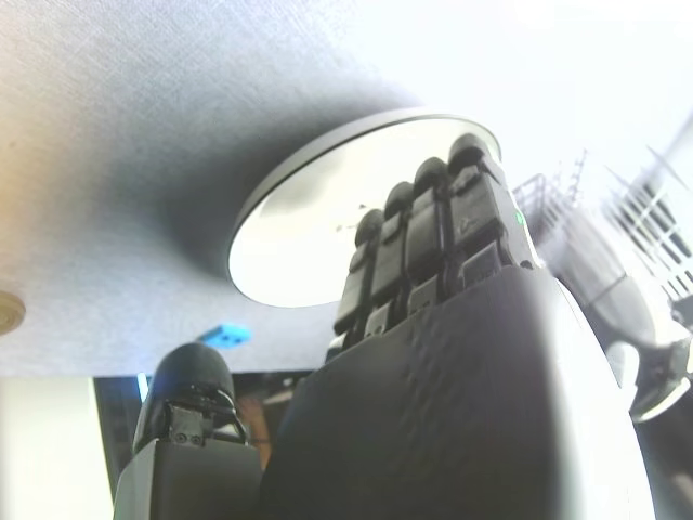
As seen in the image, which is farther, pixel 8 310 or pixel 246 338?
pixel 246 338

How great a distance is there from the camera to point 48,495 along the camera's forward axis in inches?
15.44

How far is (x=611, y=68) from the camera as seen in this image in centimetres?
25.0

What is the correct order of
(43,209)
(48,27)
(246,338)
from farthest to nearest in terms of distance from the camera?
(246,338), (43,209), (48,27)

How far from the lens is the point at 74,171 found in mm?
141

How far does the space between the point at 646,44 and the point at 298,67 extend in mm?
257

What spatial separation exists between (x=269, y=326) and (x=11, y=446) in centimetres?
33.9

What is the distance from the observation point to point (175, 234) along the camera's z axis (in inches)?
7.82

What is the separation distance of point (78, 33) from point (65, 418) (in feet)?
1.704

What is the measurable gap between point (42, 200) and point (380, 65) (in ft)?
0.517

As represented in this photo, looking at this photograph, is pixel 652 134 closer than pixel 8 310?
No

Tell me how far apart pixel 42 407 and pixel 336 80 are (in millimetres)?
540

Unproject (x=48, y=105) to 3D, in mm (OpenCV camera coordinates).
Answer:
(-109, -58, 117)

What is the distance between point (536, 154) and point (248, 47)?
0.246 meters

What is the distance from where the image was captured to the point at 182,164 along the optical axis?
0.163 metres

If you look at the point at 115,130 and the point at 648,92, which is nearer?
the point at 115,130

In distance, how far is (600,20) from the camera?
0.685 feet

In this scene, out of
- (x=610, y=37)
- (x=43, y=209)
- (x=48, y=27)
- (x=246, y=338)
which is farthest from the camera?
(x=246, y=338)

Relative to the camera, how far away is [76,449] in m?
0.434

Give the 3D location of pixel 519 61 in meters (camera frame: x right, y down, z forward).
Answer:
(0.086, -0.125, 0.206)

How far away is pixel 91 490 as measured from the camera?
0.420 meters

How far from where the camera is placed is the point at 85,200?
154mm

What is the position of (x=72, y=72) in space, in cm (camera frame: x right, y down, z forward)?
(-9.7, -6.6, 11.3)
